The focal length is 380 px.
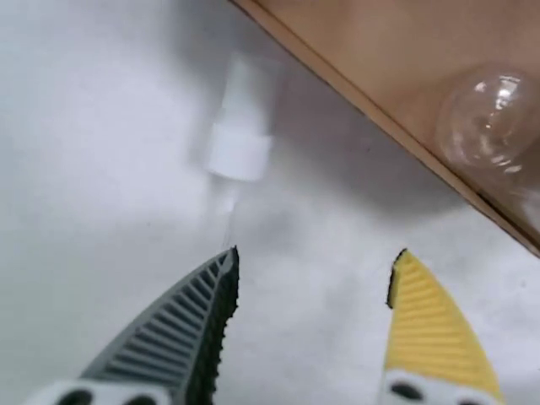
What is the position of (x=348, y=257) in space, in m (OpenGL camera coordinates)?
(0.036, -0.024, -0.159)

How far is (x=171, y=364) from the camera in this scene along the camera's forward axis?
84 millimetres

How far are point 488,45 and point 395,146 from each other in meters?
0.042

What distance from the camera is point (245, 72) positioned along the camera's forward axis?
128mm

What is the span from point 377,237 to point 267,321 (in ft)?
0.206

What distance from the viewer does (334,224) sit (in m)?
0.152

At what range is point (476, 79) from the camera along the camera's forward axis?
12.9cm

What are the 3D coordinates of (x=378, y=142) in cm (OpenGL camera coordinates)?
(4.2, 2.1, -13.8)

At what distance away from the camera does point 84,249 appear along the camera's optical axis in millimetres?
156

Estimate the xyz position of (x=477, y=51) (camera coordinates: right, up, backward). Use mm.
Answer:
(70, 48, -125)

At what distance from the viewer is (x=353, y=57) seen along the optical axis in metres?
0.122

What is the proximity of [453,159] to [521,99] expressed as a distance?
0.094 ft

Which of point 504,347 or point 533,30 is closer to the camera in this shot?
point 533,30

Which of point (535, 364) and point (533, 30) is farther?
point (535, 364)

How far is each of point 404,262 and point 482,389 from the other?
0.161 feet

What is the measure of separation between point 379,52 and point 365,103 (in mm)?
16

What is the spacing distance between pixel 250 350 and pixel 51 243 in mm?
99

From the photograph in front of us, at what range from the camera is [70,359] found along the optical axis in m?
0.181

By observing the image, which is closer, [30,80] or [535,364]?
[30,80]

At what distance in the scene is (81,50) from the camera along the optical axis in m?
0.125

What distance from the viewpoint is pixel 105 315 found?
170 mm
